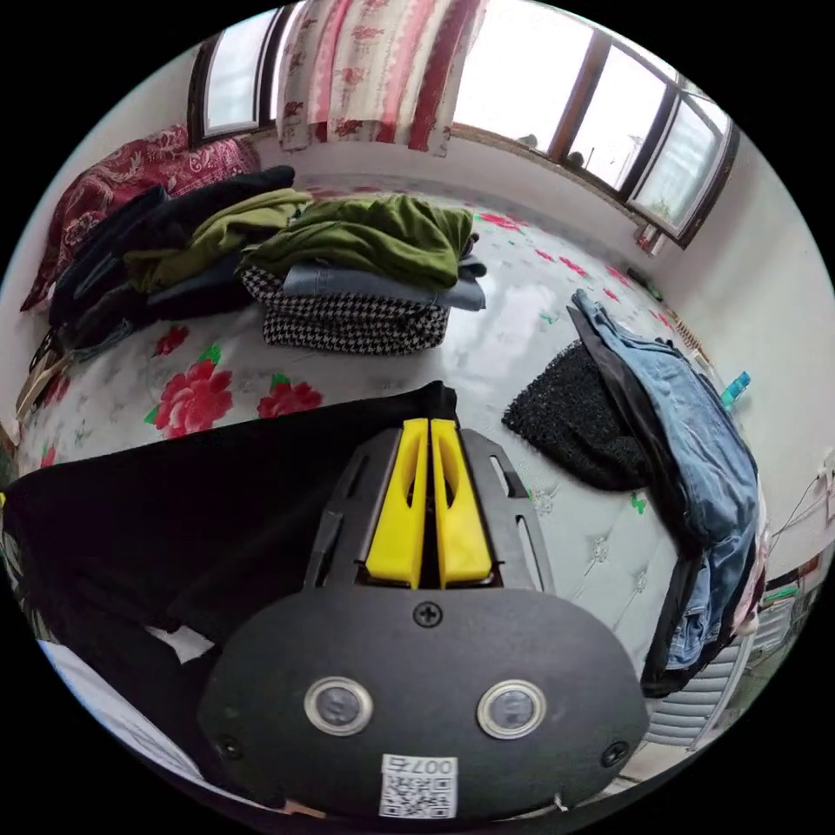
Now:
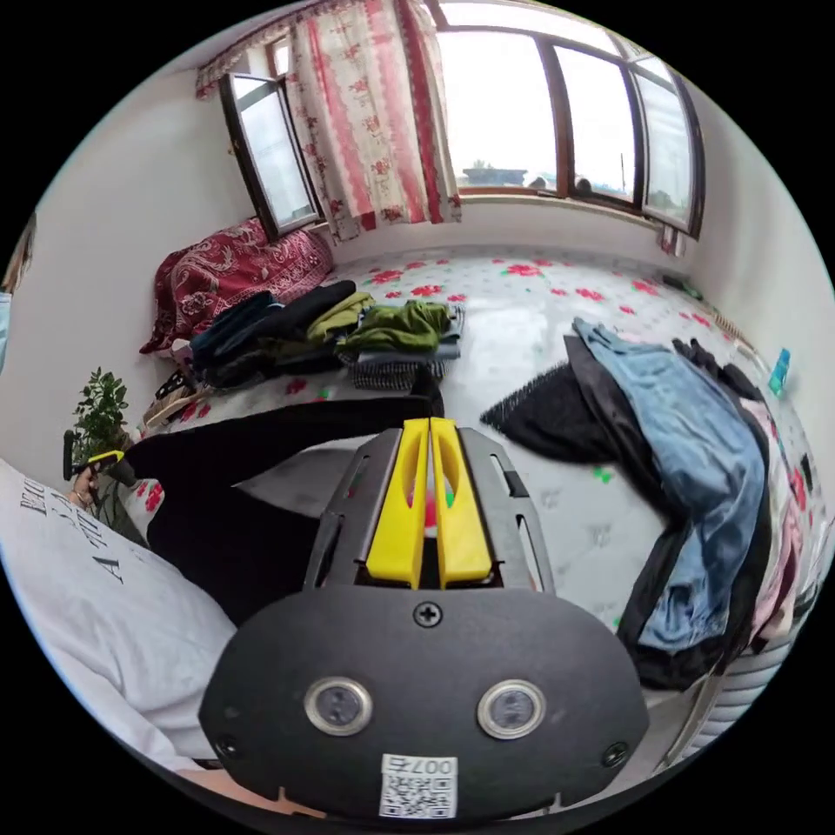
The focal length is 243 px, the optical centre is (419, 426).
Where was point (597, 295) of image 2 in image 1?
[581, 270]
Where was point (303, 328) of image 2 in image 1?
[186, 225]
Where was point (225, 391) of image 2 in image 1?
[87, 354]
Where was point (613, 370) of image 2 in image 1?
[632, 366]
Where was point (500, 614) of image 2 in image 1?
on the gripper
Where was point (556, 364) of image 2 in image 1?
[572, 343]
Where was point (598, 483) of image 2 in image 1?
[636, 511]
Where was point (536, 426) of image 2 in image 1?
[578, 436]
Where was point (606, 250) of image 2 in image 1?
[582, 229]
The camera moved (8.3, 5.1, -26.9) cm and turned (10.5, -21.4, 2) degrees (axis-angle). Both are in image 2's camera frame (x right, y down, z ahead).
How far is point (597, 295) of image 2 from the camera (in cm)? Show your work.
In image 1: (581, 270)
Lens distortion: too large to triangulate
Depth ≈ 82.5 cm
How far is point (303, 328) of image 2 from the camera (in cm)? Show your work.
In image 1: (186, 225)
Lens distortion: too large to triangulate
Depth ≈ 55.8 cm
